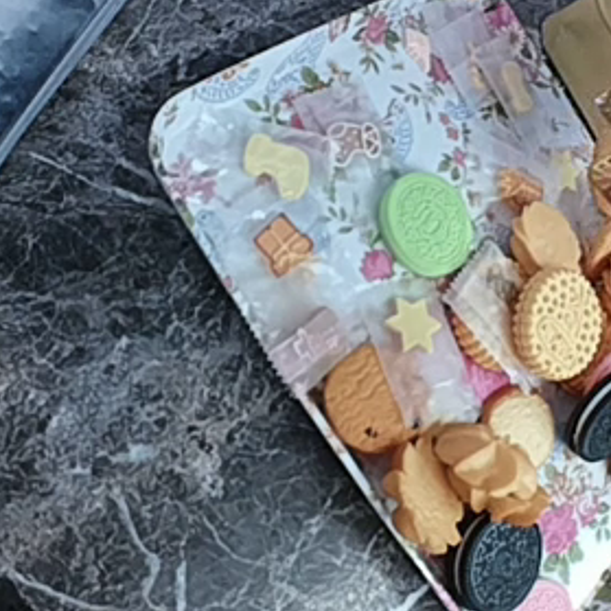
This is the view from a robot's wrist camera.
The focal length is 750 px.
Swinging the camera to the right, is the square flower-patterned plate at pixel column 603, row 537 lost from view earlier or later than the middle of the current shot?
later

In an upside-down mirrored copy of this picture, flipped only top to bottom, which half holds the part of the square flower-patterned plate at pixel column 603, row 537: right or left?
right

